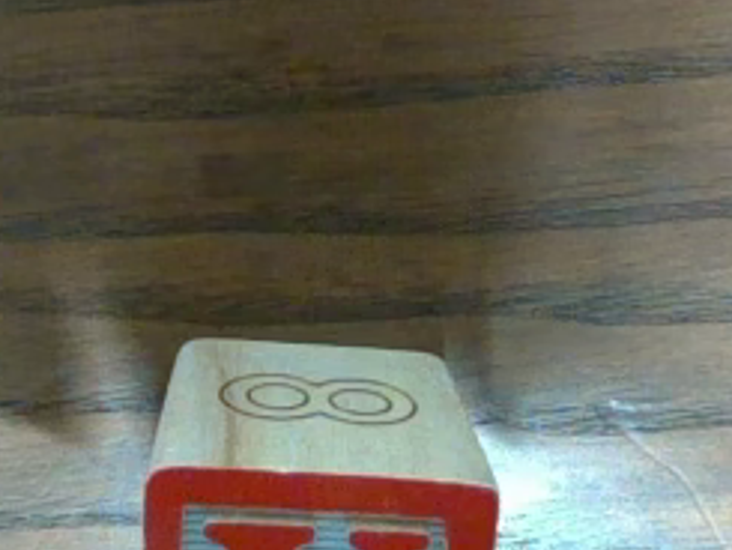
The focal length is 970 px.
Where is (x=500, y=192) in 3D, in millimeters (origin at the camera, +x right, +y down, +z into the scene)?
(14, -9, 106)

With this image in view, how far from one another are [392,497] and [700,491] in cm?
5.4

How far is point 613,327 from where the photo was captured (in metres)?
0.111

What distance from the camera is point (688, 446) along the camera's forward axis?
11.7 cm

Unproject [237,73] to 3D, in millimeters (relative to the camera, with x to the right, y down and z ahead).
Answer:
(-14, -21, 100)

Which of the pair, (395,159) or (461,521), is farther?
(395,159)

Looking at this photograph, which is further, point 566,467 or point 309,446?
point 566,467

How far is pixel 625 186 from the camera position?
0.107 metres

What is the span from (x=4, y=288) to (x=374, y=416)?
44 millimetres

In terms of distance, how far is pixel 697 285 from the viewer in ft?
0.363

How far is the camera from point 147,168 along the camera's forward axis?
0.335 ft

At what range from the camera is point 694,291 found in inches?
4.37

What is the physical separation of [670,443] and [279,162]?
2.22 inches

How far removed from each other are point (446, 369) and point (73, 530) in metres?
0.048

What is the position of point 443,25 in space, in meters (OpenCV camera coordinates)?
(0.008, -0.026, 0.101)

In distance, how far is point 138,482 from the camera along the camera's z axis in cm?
11.2

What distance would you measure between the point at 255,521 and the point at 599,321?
0.049 meters

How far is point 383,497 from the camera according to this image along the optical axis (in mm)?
81

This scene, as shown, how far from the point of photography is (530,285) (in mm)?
109

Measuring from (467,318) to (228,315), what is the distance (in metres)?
0.027
